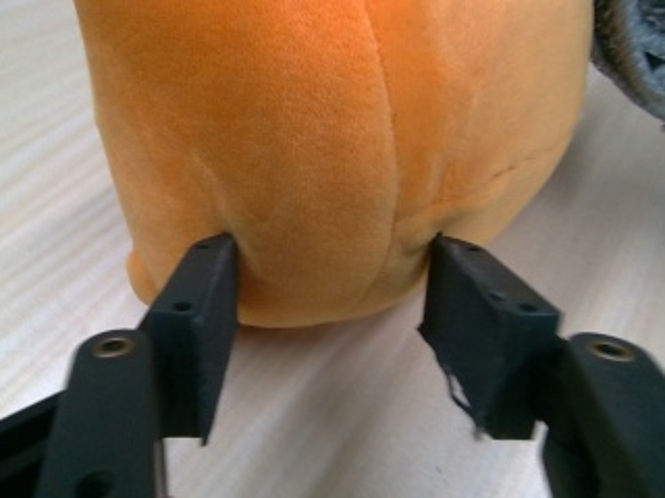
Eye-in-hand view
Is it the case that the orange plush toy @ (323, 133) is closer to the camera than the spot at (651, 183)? Yes.
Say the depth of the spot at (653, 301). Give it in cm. Roughly 16.4 cm.
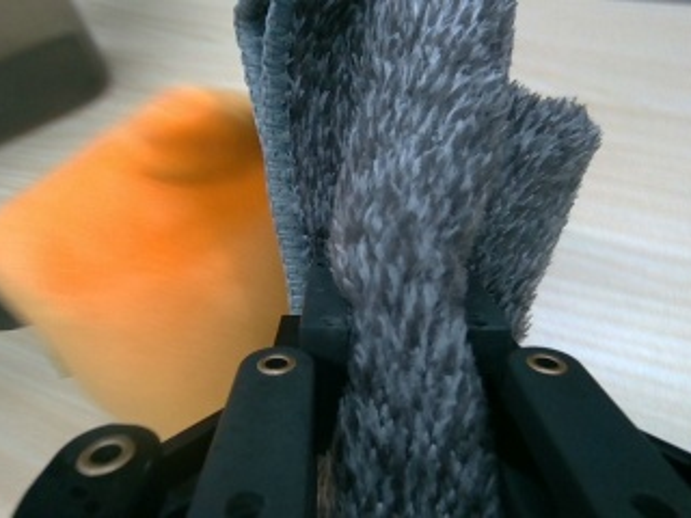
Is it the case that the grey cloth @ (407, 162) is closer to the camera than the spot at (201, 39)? Yes.
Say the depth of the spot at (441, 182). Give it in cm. Roughly 7.6 cm.
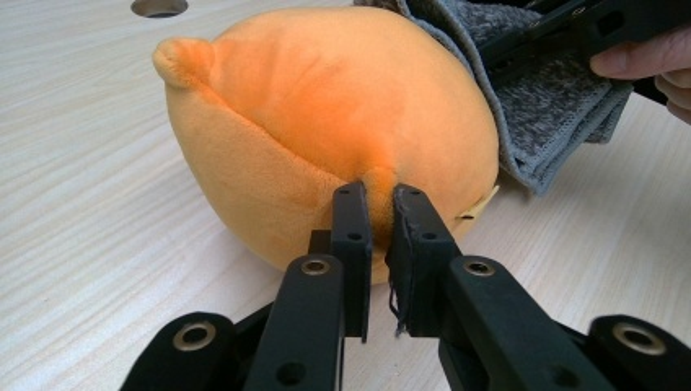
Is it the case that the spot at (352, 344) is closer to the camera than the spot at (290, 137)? No.
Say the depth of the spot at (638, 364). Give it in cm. Roughly 5.1 cm.
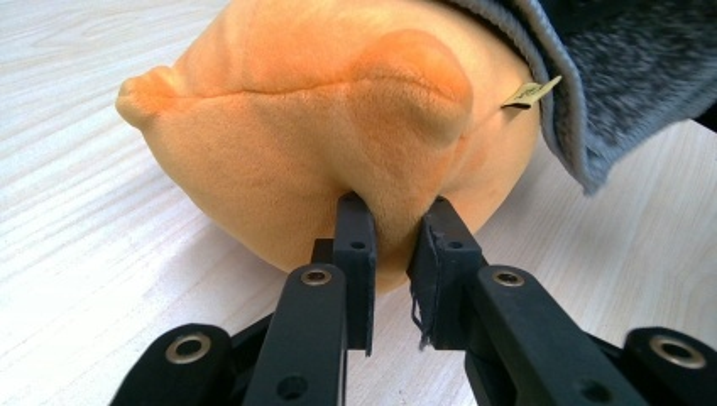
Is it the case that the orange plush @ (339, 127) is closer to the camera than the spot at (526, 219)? Yes.
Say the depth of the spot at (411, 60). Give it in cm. Roughly 7.8 cm.
